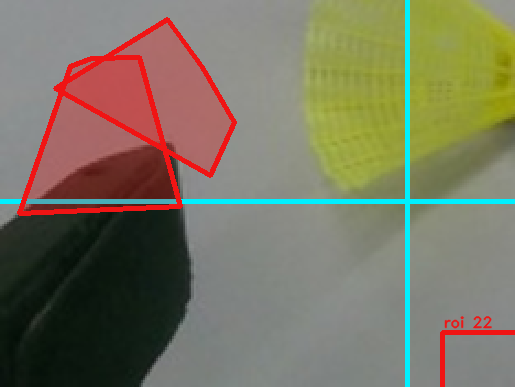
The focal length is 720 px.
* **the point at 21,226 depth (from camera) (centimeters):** 8.2
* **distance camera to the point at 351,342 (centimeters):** 18.3
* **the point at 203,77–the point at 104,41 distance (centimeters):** 3.1
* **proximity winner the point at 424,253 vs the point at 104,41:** point at 424,253
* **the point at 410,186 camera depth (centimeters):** 20.2
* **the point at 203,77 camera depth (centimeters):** 21.7
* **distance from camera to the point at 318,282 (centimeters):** 19.0
